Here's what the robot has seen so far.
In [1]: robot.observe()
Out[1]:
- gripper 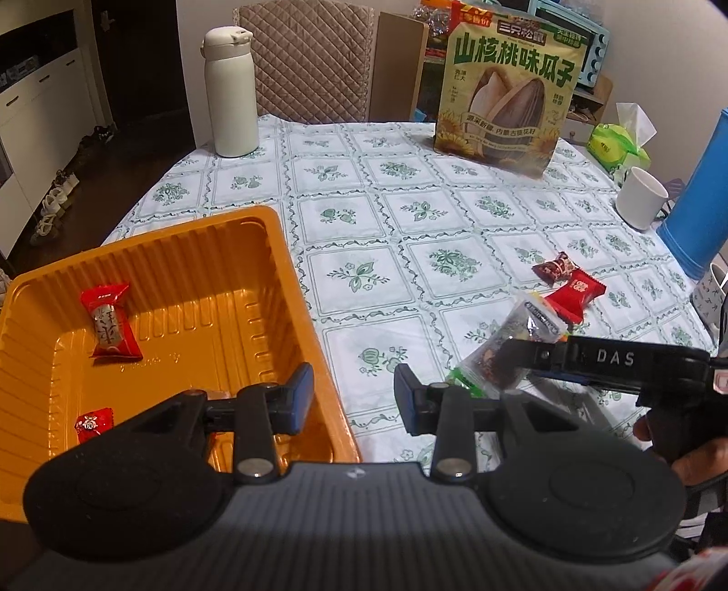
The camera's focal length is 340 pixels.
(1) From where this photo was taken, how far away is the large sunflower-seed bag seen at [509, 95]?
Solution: 374 millimetres
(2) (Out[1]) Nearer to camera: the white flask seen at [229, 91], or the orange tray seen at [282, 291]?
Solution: the orange tray
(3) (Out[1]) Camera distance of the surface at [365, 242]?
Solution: 339 millimetres
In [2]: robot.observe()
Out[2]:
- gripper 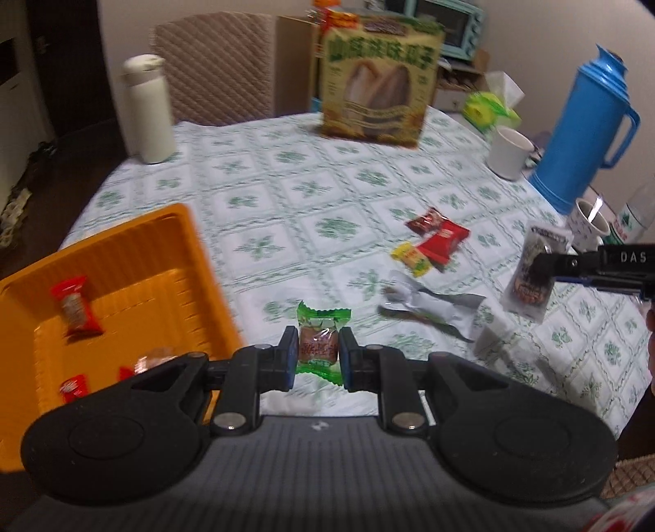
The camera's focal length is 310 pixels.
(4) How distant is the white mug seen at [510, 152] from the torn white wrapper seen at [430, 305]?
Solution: 392 millimetres
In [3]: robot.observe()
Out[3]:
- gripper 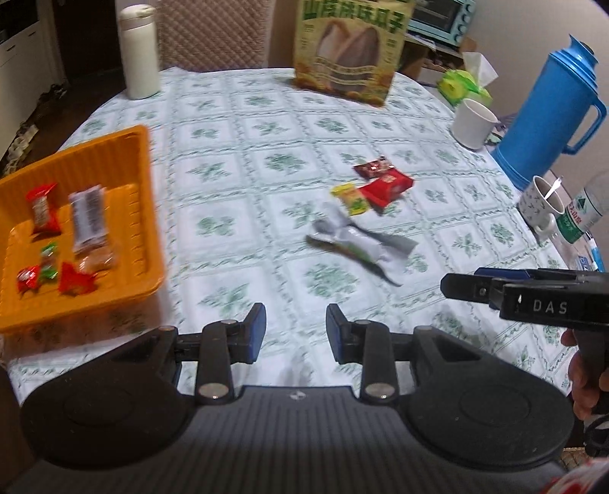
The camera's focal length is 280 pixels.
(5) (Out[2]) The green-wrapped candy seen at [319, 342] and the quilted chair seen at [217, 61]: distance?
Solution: 1106 millimetres
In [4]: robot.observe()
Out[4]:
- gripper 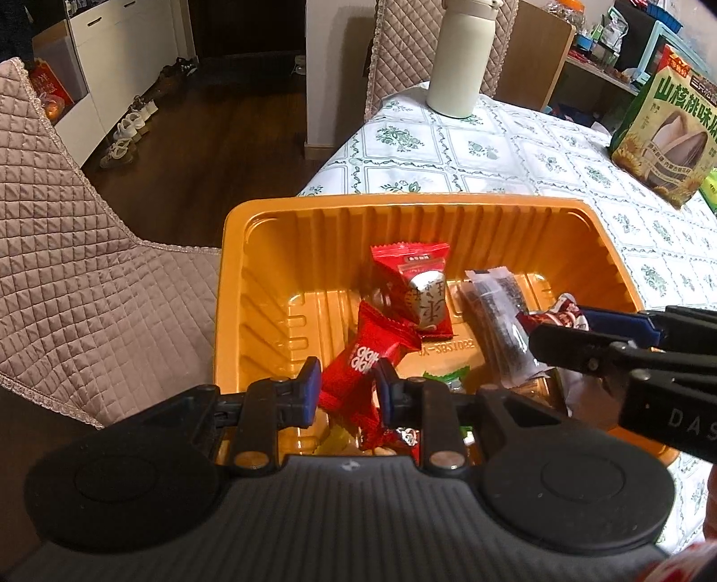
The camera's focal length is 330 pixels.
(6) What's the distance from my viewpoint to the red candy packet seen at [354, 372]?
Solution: 180 millimetres
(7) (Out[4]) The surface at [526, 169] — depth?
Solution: 340 millimetres
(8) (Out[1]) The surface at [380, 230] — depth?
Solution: 354 millimetres
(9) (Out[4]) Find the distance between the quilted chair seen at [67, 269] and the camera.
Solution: 449 millimetres
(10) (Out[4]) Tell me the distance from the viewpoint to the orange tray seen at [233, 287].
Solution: 159 millimetres
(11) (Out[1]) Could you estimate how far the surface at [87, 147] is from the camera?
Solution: 1803 millimetres
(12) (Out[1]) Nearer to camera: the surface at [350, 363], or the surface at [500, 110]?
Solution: the surface at [350, 363]
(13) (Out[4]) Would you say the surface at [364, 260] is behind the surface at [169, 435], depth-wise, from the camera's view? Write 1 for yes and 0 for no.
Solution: 1
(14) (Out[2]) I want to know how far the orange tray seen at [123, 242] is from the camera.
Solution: 267 millimetres
